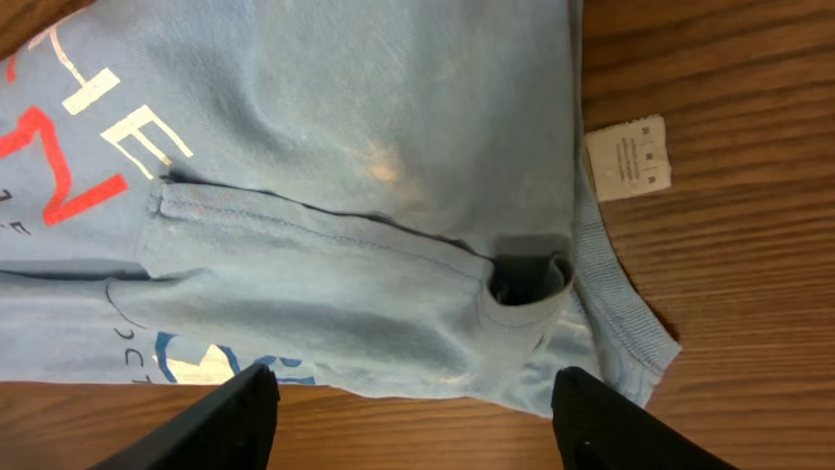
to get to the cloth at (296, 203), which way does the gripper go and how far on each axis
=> Left 4.5 cm, then up 1.5 cm, then forward 7.9 cm
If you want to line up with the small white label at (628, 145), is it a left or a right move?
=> Right
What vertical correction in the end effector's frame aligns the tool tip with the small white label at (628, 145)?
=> Up 4.0 cm
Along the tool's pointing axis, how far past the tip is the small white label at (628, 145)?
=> 6.4 cm
